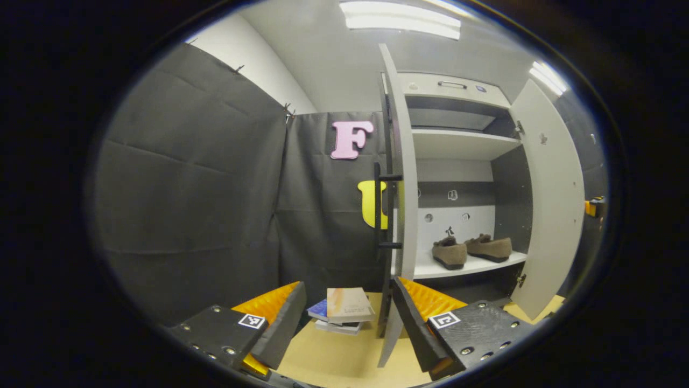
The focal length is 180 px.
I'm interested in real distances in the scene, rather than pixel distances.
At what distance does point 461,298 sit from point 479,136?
0.717 meters

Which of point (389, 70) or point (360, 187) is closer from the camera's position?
point (389, 70)

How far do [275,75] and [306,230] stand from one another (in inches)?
75.88

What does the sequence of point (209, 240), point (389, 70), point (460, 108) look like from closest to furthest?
point (389, 70)
point (460, 108)
point (209, 240)

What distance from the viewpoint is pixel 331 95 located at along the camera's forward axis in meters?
2.219

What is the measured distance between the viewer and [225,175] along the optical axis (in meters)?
0.706

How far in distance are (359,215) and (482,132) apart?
2.891 feet

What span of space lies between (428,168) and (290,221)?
859 millimetres

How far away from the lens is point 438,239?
66.3cm

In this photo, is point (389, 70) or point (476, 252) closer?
point (389, 70)

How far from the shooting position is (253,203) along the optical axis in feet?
2.903

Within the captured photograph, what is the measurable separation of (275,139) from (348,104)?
6.470 ft

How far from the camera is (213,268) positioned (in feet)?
1.932

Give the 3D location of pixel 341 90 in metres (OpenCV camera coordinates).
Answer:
(-0.068, -1.810, 2.110)

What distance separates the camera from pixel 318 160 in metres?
1.089

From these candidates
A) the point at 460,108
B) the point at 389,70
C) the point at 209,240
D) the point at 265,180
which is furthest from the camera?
the point at 265,180

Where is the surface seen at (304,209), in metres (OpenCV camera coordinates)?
(-0.260, 0.083, 1.047)

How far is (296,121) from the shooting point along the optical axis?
113.5cm

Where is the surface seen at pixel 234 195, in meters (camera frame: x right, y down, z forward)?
(-0.580, -0.010, 0.764)

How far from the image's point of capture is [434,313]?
0.074m

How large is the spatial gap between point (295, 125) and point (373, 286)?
137.3 cm

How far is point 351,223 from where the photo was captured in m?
1.019

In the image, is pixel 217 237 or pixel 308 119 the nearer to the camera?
pixel 217 237
